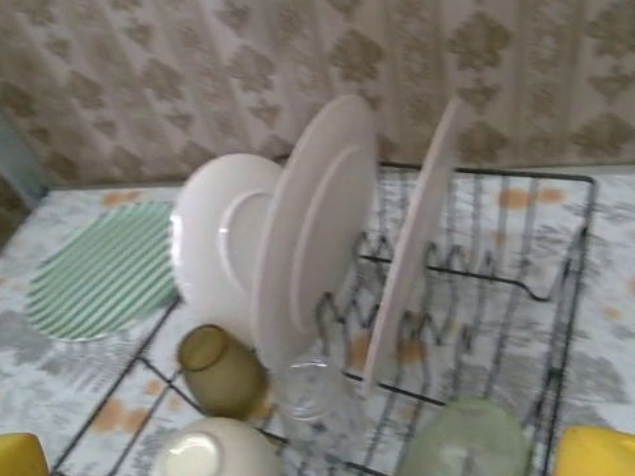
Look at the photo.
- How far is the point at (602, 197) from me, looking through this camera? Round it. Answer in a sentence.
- The depth of the point at (602, 197) is 24in.
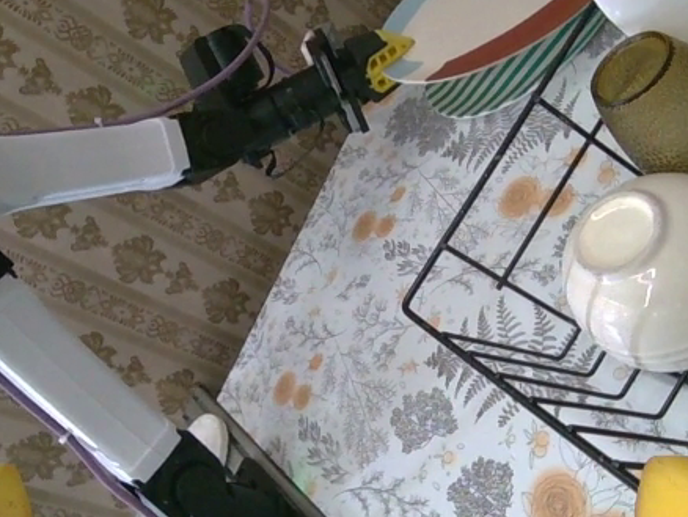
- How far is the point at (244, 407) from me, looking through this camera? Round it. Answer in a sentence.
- The depth of the point at (244, 407) is 29in.
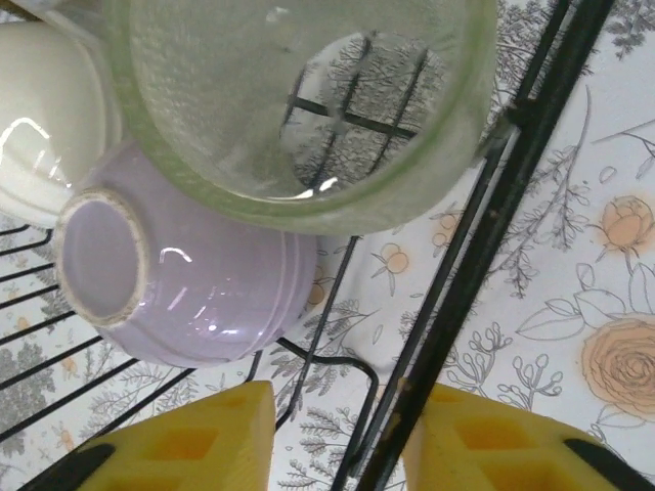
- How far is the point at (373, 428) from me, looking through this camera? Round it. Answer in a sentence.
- The depth of the point at (373, 428) is 8in.
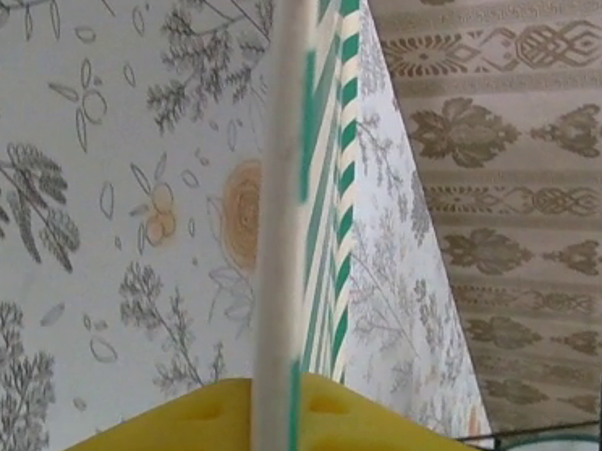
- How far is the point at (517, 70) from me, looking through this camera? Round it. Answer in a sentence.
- The depth of the point at (517, 70) is 15in.
